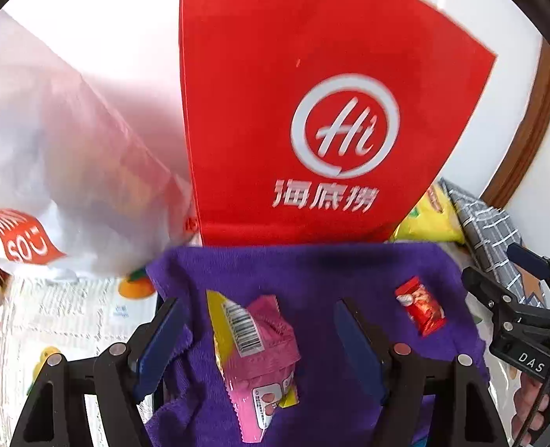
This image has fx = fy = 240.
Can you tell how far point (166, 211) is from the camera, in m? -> 0.217 m
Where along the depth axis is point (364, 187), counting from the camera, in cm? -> 19.9 cm
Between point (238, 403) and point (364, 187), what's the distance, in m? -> 0.192 m
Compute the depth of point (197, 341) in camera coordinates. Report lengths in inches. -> 7.2 in
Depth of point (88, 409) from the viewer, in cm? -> 11.4 cm
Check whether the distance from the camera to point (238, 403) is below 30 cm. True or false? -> True
